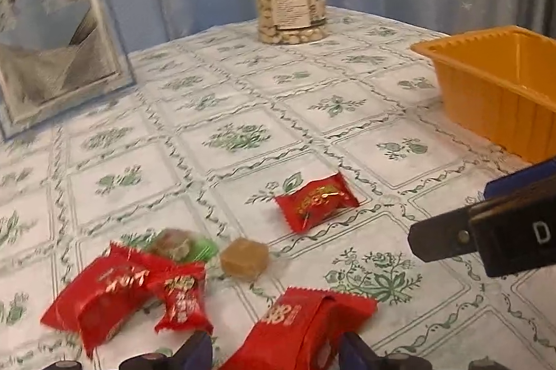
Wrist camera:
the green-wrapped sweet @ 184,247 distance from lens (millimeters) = 212
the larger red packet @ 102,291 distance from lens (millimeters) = 172
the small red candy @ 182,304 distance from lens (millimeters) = 177
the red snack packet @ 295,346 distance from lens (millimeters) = 142
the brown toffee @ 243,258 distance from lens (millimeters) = 204
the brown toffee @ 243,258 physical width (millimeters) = 26
